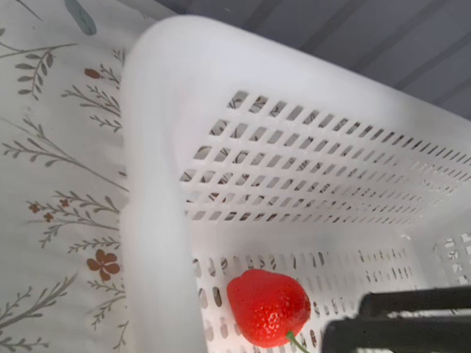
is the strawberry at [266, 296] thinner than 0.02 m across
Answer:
No
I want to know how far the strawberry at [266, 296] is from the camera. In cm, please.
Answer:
21 cm
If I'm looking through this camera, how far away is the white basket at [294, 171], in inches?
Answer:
8 in
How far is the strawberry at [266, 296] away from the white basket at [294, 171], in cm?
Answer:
6 cm
